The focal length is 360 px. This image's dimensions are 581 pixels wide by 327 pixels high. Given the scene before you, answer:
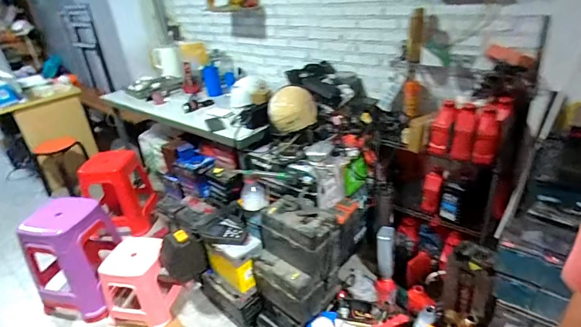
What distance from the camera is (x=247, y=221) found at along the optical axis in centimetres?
157.0

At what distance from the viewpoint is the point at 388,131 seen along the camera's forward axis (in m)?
1.708

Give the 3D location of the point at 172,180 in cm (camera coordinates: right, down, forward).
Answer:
(-71.4, 10.0, 216.7)

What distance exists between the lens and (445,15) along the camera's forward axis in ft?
5.615

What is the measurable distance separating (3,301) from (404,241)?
2.125m

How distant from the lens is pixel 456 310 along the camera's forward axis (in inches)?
56.31

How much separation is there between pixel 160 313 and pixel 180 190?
2.366ft

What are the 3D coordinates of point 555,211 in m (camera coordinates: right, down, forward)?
(0.713, 0.130, 0.966)

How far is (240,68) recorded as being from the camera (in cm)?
261.3

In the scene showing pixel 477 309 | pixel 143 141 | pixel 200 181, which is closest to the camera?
pixel 477 309

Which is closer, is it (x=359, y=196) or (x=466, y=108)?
(x=466, y=108)

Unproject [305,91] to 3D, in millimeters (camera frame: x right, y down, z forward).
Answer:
(77, -361, 1798)

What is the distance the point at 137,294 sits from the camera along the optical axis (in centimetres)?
163.1

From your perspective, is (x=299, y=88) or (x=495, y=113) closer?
(x=495, y=113)

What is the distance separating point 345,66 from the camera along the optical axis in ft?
6.739

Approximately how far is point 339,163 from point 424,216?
0.493 meters

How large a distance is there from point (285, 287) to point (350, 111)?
94.5 cm

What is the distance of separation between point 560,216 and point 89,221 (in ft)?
5.915

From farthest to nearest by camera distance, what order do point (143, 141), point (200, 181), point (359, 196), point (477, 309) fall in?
point (143, 141) → point (200, 181) → point (359, 196) → point (477, 309)

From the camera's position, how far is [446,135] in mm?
1441

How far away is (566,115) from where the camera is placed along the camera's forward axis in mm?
1272

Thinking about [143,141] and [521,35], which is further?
[143,141]

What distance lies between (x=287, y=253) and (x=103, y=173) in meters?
1.451
